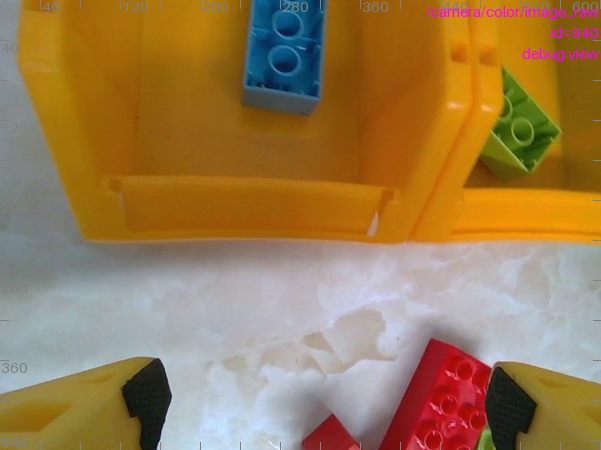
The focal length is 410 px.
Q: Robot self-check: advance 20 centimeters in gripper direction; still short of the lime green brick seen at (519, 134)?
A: No
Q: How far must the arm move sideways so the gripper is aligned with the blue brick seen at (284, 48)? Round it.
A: Left by 2 centimeters
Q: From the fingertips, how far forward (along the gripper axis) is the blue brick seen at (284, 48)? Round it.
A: 11 centimeters
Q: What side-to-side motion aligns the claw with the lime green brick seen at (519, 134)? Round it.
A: Right by 10 centimeters
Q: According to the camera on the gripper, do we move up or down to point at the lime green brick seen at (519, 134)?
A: Up
